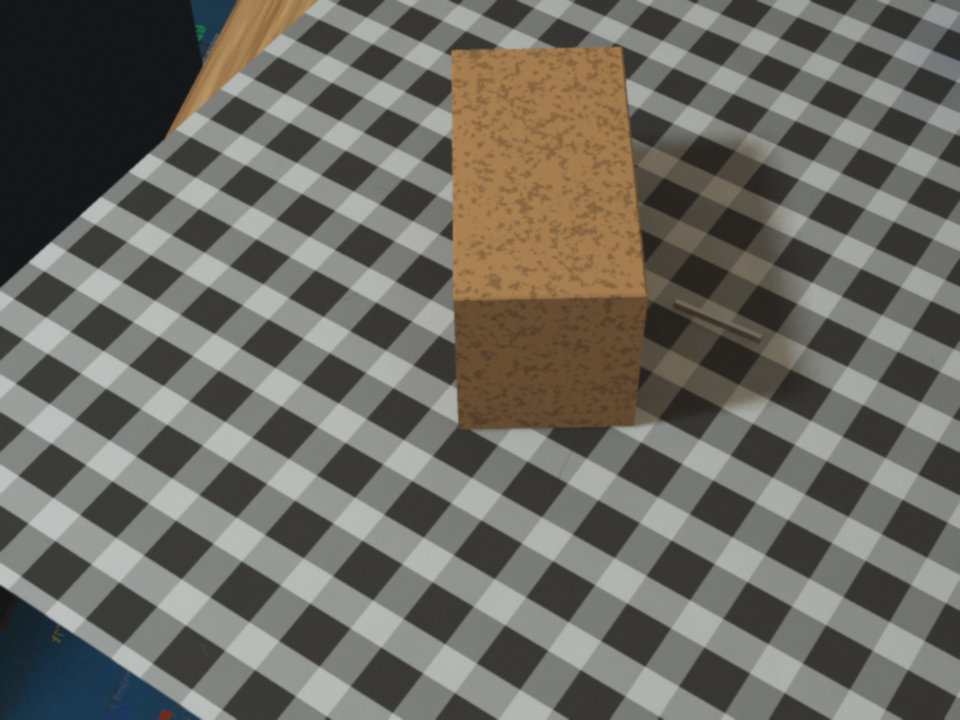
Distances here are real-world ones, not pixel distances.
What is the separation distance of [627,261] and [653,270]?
0.10 metres

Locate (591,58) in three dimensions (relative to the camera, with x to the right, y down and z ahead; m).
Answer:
(0.041, -0.111, 0.601)

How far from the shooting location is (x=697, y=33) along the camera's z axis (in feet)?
2.36

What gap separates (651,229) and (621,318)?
0.384 feet

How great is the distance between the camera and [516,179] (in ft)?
1.85

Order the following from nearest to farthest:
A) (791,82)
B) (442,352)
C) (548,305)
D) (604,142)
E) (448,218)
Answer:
1. (548,305)
2. (604,142)
3. (442,352)
4. (448,218)
5. (791,82)

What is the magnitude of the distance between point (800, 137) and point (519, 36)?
0.13 metres

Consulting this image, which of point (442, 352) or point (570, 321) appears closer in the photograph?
point (570, 321)

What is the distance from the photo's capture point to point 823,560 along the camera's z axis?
1.825 feet

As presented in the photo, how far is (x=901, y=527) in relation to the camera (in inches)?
22.21

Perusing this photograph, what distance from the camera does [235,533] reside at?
1.856 ft

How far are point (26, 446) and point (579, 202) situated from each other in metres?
0.22

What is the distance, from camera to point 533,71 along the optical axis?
1.958ft

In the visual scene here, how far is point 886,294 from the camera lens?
24.71 inches

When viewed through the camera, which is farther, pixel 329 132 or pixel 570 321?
pixel 329 132

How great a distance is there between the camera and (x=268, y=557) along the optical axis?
1.836 feet

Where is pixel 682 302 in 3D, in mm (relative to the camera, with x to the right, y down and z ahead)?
(77, -22, 622)

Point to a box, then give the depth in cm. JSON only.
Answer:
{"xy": [545, 240], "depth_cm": 54.6}
